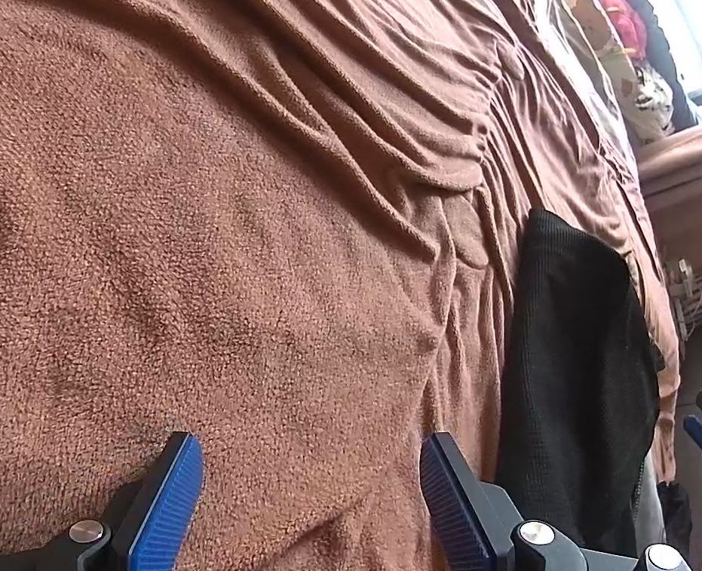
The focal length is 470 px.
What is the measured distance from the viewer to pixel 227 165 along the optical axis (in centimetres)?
15.8

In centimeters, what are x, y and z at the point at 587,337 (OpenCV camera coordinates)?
(16.7, 3.3, 29.6)

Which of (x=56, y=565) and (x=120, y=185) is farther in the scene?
(x=120, y=185)

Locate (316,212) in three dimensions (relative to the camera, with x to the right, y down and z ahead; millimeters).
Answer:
(-14, -29, 185)

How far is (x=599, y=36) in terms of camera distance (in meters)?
1.304

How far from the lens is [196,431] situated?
0.391ft

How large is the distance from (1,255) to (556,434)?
26.5cm

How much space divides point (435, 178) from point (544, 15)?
3.482ft

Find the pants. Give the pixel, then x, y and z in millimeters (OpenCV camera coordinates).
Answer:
(574, 354), at (151, 44, 284)

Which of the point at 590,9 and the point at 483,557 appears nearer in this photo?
the point at 483,557

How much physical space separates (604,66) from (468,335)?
5.376 ft

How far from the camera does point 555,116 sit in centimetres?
55.0

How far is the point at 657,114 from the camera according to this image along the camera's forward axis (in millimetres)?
1396

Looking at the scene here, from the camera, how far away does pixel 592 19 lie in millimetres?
1273

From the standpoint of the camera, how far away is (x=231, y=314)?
0.455 ft

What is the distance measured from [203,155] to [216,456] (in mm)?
100

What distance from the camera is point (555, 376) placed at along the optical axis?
264 mm
